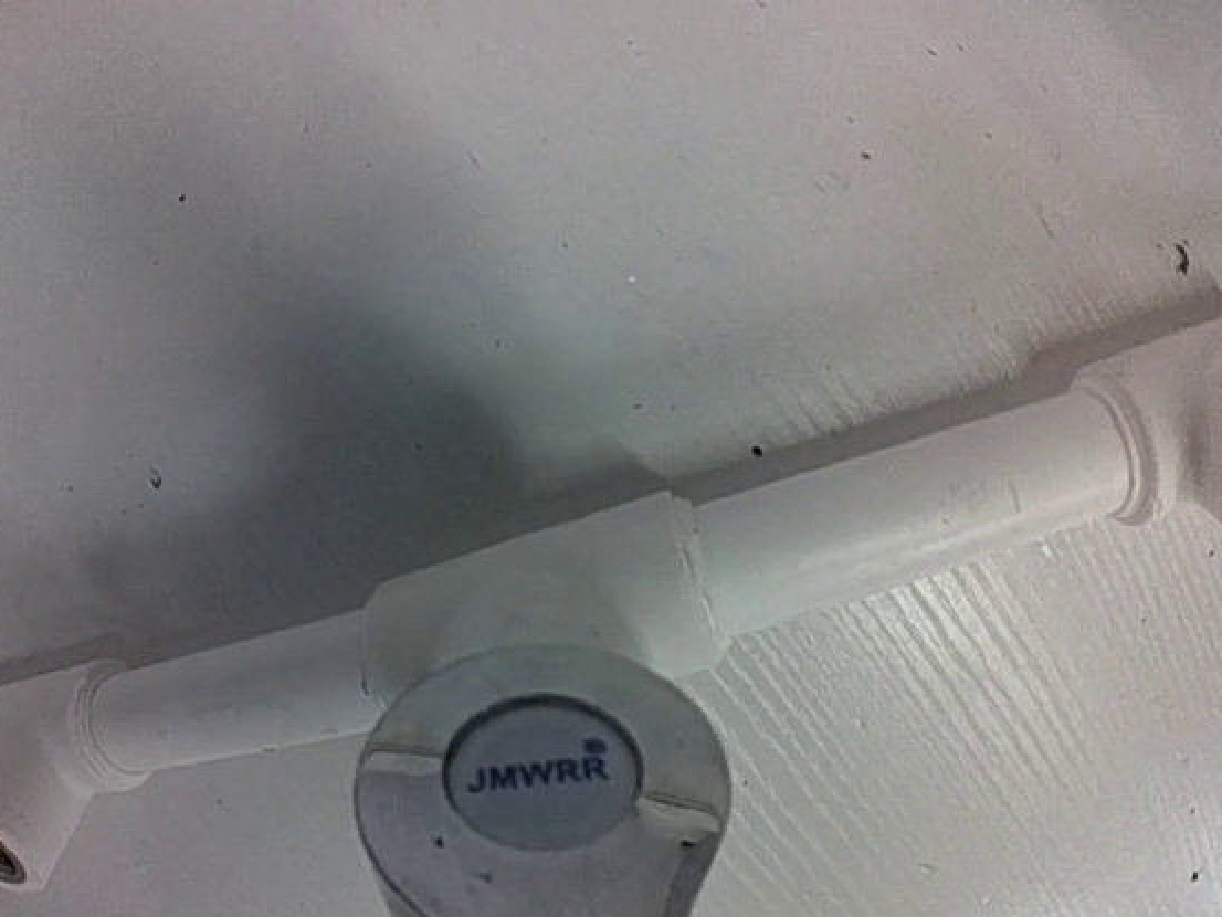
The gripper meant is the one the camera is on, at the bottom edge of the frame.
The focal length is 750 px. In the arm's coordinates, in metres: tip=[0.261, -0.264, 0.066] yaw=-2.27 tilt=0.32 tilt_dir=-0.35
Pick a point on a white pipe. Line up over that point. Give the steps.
White pipe: pixel (856, 529)
Where the gripper would land: (588, 705)
Gap right in the picture ≈ 0.048 m
Gap up in the picture ≈ 0.046 m
Picture right, in the arm's axes = (cos(yaw), sin(yaw)) = (cos(-2.27), sin(-2.27)) = (-0.644, -0.765)
Picture up, in the arm's axes = (-sin(yaw), cos(yaw)) = (0.765, -0.644)
Move = gap right × picture right + gap up × picture up = 0.048 × (-0.644, -0.765) + 0.046 × (0.765, -0.644) = (0.004, -0.066) m
Target = tip + move = (0.261, -0.264) + (0.004, -0.066) = (0.265, -0.330) m
Distance to move = √(0.004² + (-0.066)²) = 0.066 m
Lined up before moving (within 0.02 m)? 0.066 ≥ 0.02, so no
